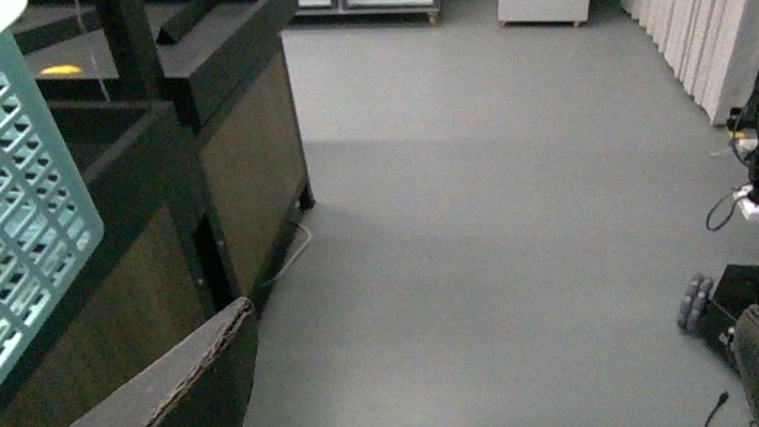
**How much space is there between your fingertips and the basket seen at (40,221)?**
35.8 centimeters

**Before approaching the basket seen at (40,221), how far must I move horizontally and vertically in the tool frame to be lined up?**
left by 25.7 centimeters; down by 12.1 centimeters

